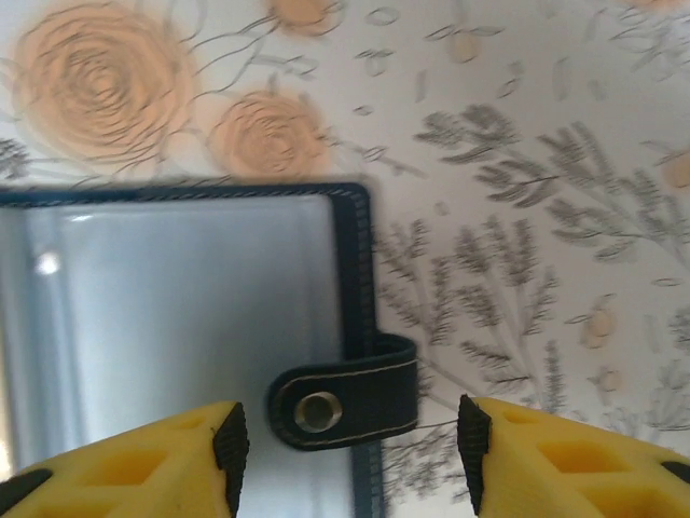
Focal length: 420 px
Suppose someone pokes the wallet so it slides right in the picture; does it go toward the centre or away from the centre of the frame?
a: away from the centre
b: toward the centre
b
If the image were flipped top to bottom before planning, on which side, left or right, would the wallet appear?
a: right
b: left
b
